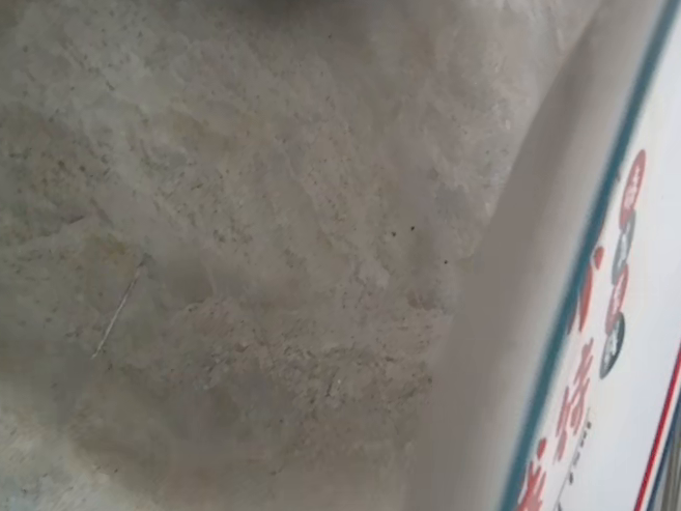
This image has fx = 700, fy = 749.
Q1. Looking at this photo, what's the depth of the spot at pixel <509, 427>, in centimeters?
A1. About 6.1 cm

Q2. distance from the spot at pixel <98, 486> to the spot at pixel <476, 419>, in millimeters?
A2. About 128 mm

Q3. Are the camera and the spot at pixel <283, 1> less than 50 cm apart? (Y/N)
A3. Y

